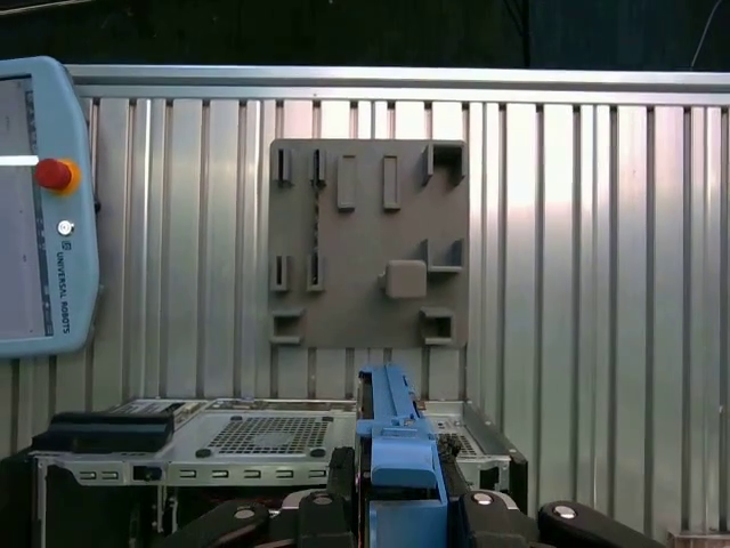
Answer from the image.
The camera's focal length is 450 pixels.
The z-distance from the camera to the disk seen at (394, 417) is seventeen centimetres.
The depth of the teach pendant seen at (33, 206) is forty-four centimetres.
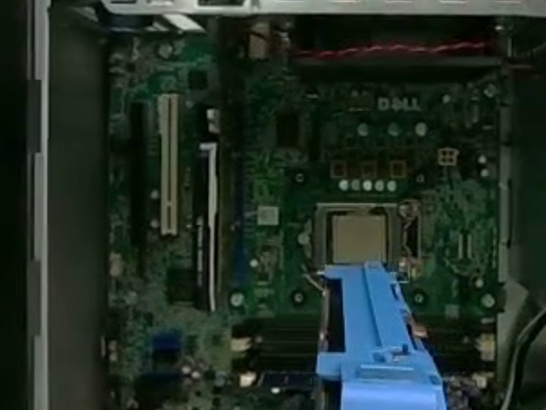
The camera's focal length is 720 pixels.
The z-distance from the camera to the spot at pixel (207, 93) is forty-five centimetres.
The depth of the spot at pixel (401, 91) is forty-four centimetres.
